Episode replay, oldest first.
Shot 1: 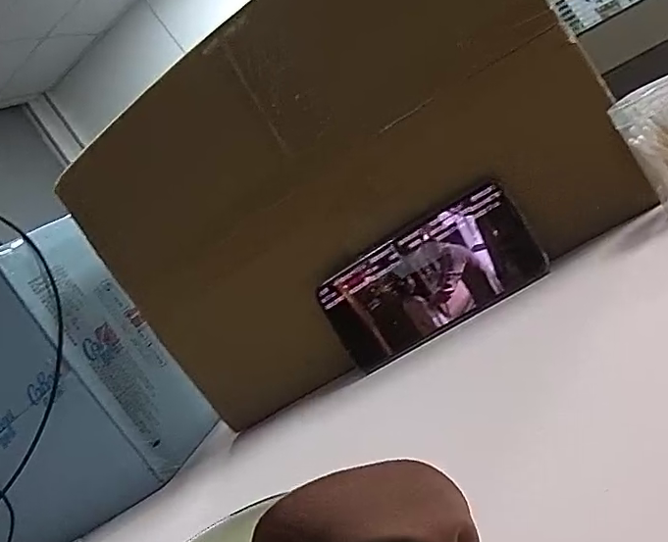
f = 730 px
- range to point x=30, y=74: 4340 mm
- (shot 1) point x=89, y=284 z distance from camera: 729 mm
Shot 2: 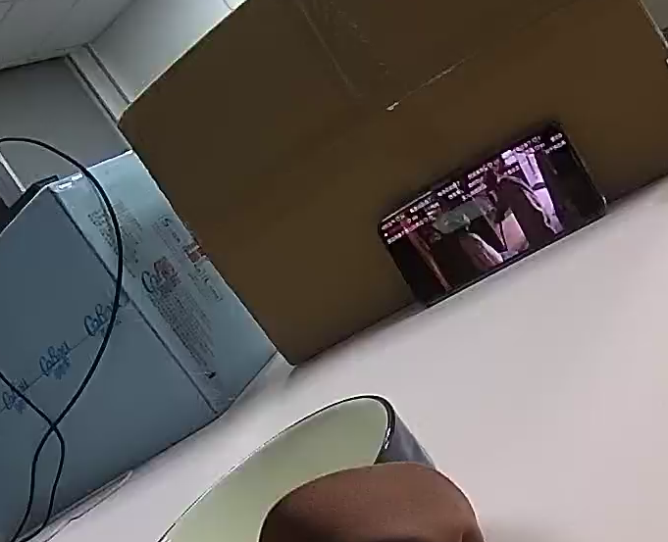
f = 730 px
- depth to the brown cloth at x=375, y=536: 120 mm
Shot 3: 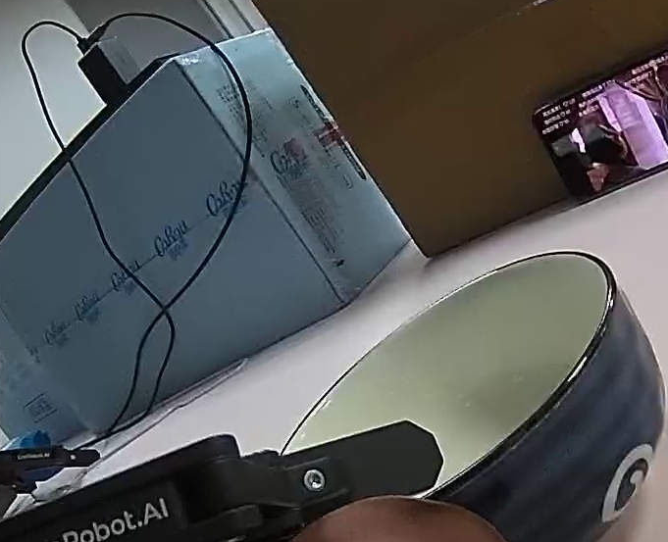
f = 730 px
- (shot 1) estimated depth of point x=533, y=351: 385 mm
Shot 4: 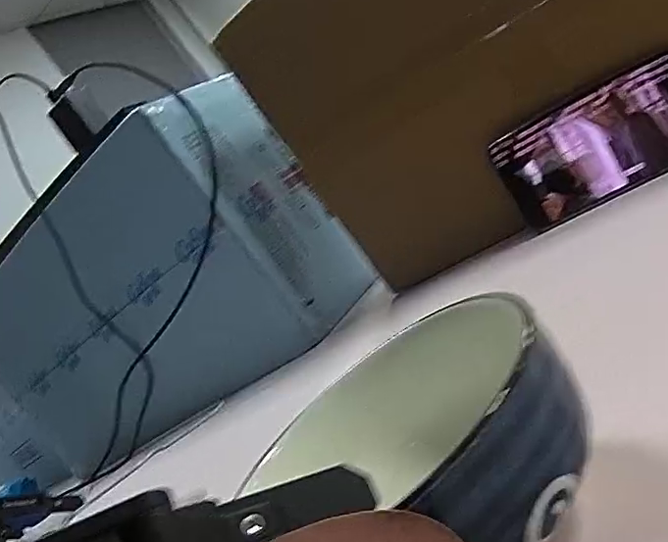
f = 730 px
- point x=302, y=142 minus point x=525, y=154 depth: 104 mm
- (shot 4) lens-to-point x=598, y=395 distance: 262 mm
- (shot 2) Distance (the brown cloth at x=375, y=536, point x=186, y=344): 616 mm
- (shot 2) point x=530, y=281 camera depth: 475 mm
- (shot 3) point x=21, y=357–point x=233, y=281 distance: 549 mm
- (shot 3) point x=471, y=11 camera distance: 540 mm
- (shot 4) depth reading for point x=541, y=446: 170 mm
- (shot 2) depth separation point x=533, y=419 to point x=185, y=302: 452 mm
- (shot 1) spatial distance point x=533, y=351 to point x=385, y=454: 98 mm
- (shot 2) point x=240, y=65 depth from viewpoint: 600 mm
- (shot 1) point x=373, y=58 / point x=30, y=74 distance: 4441 mm
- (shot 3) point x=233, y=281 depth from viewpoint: 733 mm
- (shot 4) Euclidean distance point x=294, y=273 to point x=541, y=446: 555 mm
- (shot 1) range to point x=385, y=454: 385 mm
